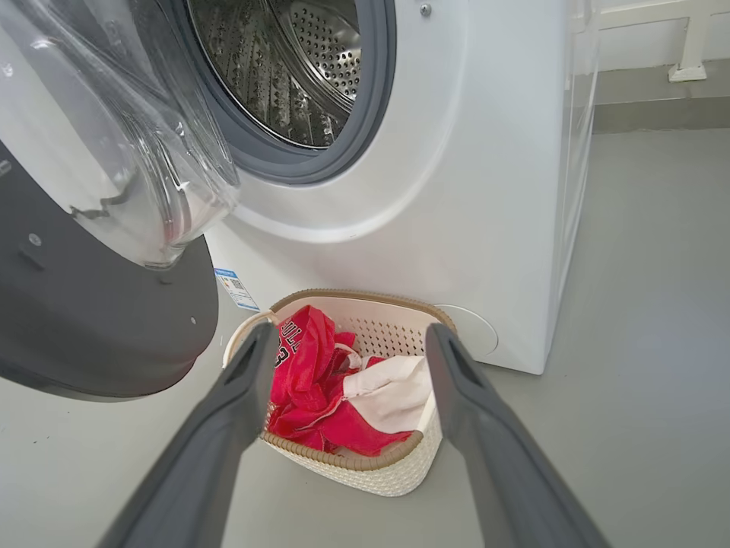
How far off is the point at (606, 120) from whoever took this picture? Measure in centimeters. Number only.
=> 92.8
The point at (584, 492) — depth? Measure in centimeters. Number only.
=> 41.5
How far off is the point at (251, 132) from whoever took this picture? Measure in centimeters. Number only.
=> 53.2
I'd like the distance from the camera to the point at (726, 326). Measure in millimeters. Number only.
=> 520
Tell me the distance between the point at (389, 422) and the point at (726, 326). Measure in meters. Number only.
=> 0.471
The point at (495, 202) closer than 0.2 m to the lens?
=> No
